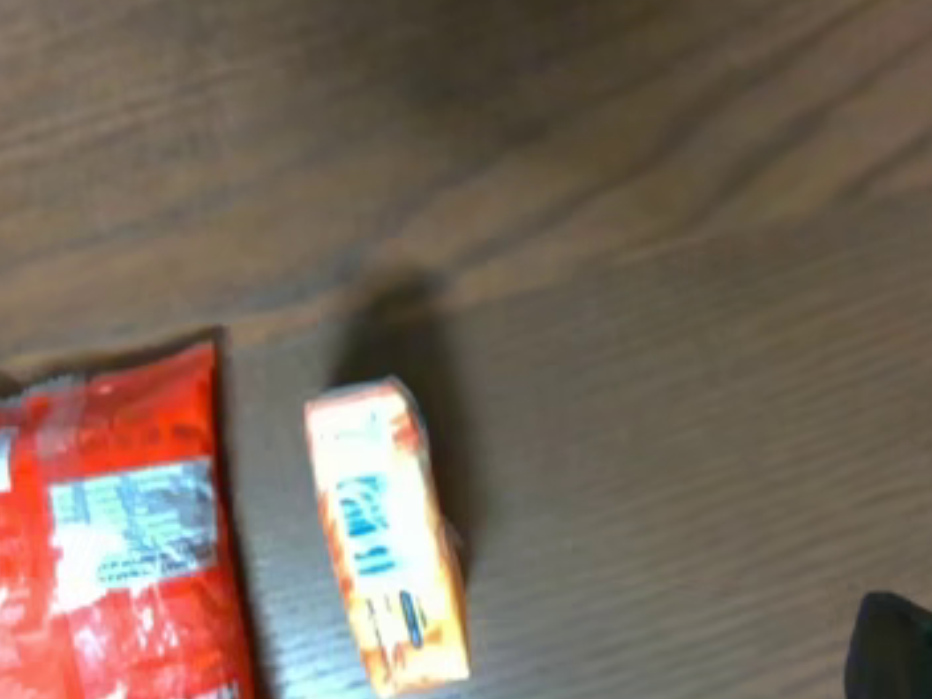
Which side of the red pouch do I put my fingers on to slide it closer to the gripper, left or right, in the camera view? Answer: left
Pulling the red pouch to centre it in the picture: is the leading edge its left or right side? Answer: right
